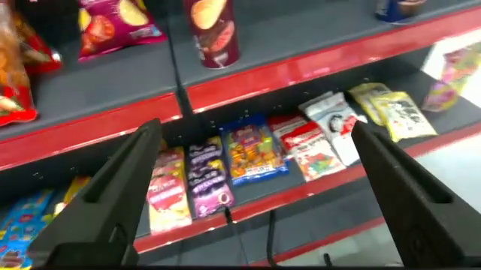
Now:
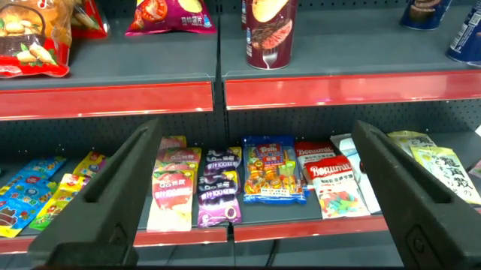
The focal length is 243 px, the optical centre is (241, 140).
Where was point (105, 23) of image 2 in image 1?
[56, 54]
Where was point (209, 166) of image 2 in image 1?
[194, 161]
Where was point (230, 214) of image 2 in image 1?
[224, 200]
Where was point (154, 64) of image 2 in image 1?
[117, 87]
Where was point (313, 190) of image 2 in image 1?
[293, 158]
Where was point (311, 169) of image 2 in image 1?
[287, 140]
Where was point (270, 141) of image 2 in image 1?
[245, 123]
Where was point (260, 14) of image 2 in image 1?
[202, 22]
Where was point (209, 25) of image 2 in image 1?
[158, 33]
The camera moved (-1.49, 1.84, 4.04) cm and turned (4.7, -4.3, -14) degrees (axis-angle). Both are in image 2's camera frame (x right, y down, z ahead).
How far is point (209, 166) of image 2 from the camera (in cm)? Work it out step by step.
Match in image 1: (194, 161)
Lens distortion: small
With the camera's turn undone = (194, 161) rotated by (-4.7, 4.3, 14) degrees = (206, 171)
Shift in y = 171 - 166 = 5 px, too small to triangulate
Depth ≈ 72.1 cm
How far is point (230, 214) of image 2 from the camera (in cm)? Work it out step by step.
Match in image 1: (224, 200)
Lens distortion: small
With the camera's turn undone = (224, 200) rotated by (-4.7, 4.3, 14) degrees = (225, 217)
Shift in x = 225 - 230 = -5 px, too small to triangulate
Depth ≈ 60.9 cm
